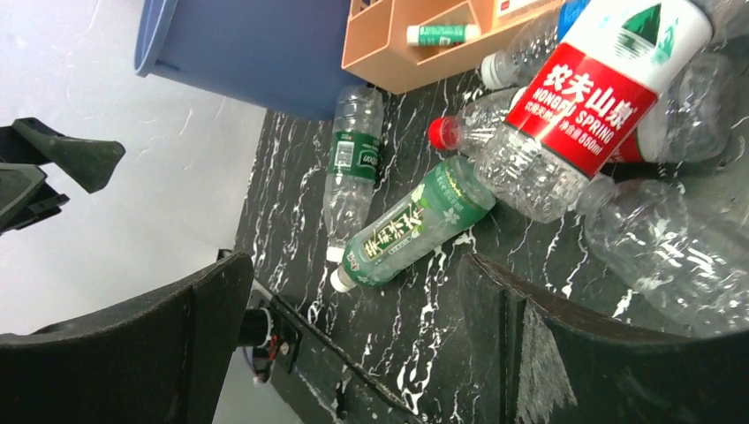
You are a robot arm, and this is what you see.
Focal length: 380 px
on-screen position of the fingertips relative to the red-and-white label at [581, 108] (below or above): below
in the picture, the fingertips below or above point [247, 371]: above
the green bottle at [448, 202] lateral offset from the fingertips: right 7.5 centimeters
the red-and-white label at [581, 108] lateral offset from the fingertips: right 11.7 centimeters
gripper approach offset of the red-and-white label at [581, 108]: 8.5 centimeters
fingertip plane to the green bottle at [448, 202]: 13.9 centimeters
